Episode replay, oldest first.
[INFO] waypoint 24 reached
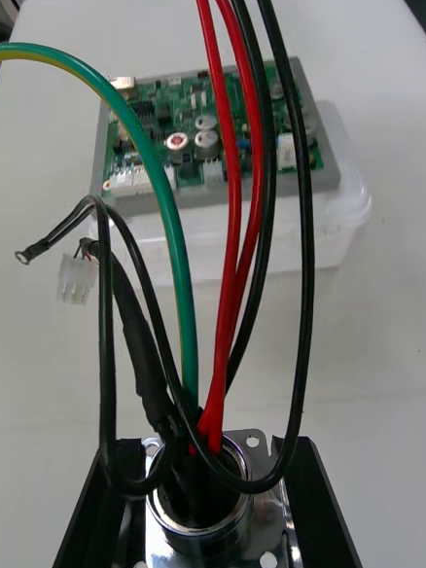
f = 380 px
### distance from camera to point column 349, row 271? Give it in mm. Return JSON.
{"result_mm": 403}

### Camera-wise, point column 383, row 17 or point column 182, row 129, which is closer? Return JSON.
{"result": "point column 182, row 129"}

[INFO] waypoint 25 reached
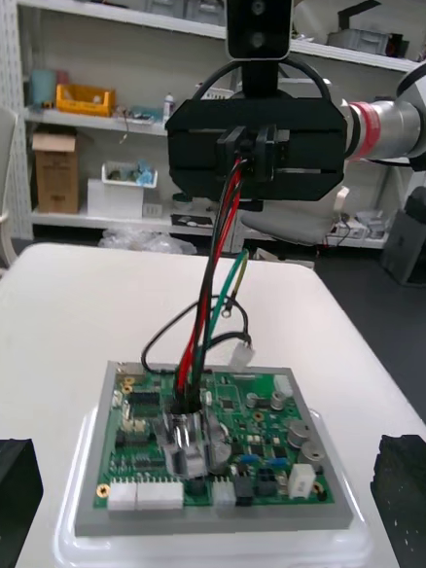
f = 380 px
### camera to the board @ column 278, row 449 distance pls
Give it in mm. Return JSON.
{"result_mm": 311}

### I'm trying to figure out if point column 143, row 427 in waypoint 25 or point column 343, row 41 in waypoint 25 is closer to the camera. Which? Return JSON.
{"result": "point column 143, row 427 in waypoint 25"}

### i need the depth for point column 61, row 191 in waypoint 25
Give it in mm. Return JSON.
{"result_mm": 2541}

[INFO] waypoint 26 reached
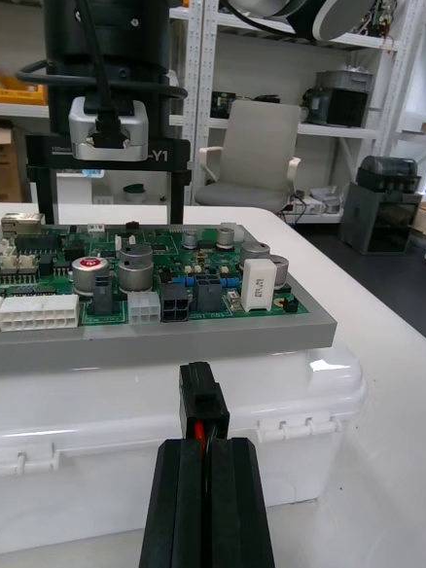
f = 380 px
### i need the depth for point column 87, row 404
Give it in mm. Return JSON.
{"result_mm": 175}

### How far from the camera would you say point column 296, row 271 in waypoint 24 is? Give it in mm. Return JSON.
{"result_mm": 407}

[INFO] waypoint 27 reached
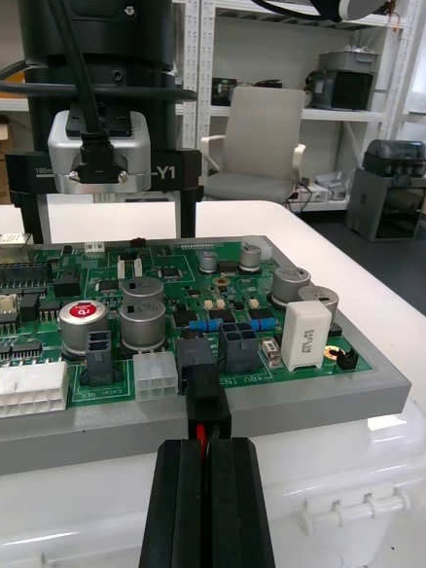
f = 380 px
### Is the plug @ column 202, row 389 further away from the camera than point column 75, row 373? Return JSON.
{"result": false}

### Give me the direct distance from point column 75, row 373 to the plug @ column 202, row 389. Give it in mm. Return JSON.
{"result_mm": 52}

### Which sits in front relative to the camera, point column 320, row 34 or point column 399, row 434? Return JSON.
{"result": "point column 399, row 434"}

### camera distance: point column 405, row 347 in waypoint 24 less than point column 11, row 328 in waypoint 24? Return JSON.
{"result": true}

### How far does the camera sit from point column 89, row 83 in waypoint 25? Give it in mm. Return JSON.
{"result_mm": 2568}

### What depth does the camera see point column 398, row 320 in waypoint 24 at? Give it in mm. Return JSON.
{"result_mm": 371}

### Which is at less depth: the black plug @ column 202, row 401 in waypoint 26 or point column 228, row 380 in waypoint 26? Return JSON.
{"result": "black plug @ column 202, row 401 in waypoint 26"}

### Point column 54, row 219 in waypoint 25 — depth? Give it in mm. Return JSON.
{"result_mm": 2592}

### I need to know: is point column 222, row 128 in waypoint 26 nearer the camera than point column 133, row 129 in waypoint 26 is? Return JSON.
{"result": false}

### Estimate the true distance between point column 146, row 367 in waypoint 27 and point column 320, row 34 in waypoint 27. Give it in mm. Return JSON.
{"result_mm": 3303}

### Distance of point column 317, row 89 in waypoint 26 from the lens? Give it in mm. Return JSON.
{"result_mm": 2694}

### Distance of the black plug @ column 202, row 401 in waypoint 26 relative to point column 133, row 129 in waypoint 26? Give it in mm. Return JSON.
{"result_mm": 152}

